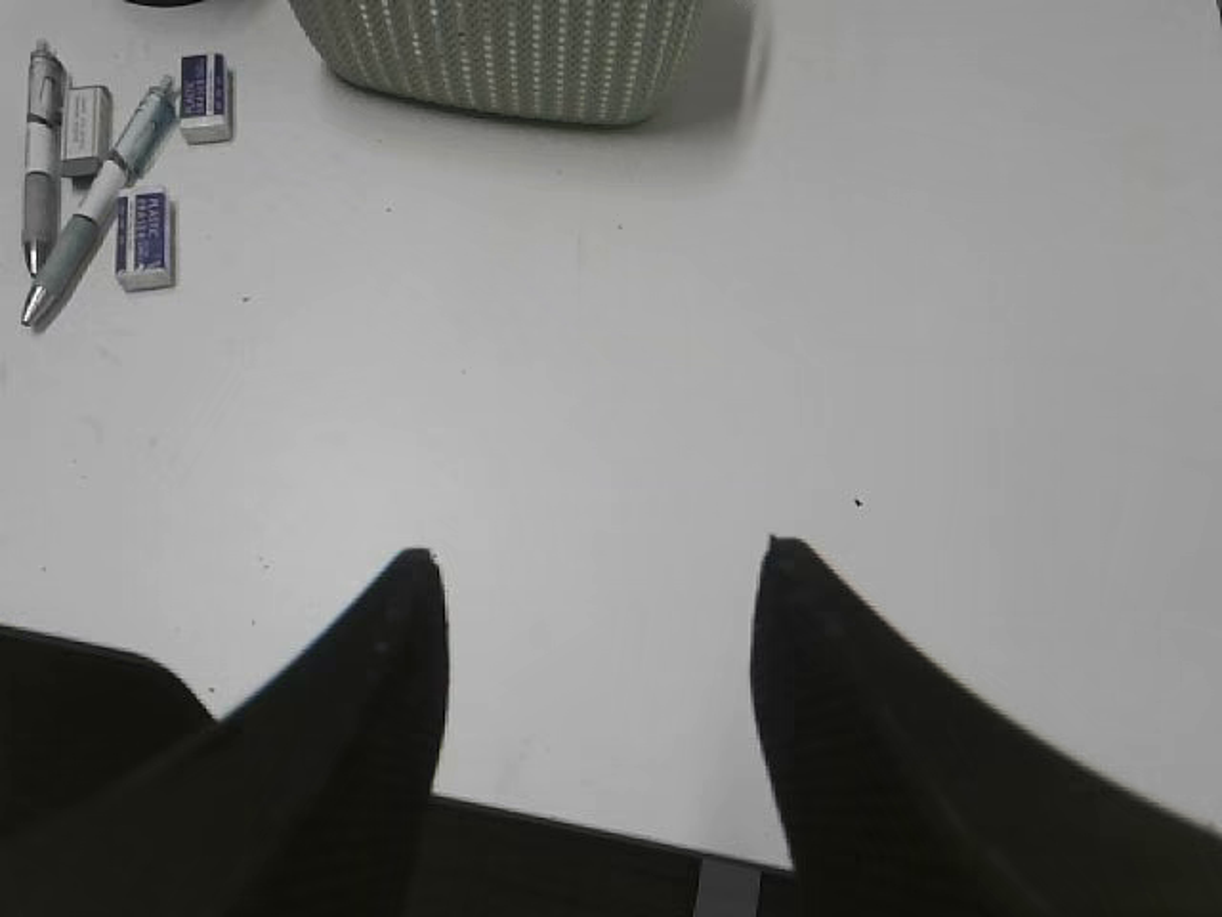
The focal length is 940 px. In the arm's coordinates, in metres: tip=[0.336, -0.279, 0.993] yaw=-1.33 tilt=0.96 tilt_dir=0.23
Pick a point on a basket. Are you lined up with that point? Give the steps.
Basket: at (497, 50)
Where the gripper would land if lowered vertically: (592, 841)
Offset right in the image ≈ -0.039 m
Offset up in the image ≈ 0.309 m
Image right, in the arm's axes = (cos(yaw), sin(yaw)) = (cos(-1.33), sin(-1.33)) = (0.238, -0.971)
Image up, in the arm's axes = (-sin(yaw), cos(yaw)) = (0.971, 0.238)
Move = offset right × image right + offset up × image up = -0.039 × (0.238, -0.971) + 0.309 × (0.971, 0.238) = (0.291, 0.111) m
Goal = tip + move = (0.336, -0.279) + (0.291, 0.111) = (0.627, -0.168) m
Distance to move = √(0.291² + 0.111²) = 0.311 m
Lined up (within 0.02 m)? 0.311 ≥ 0.02, so no
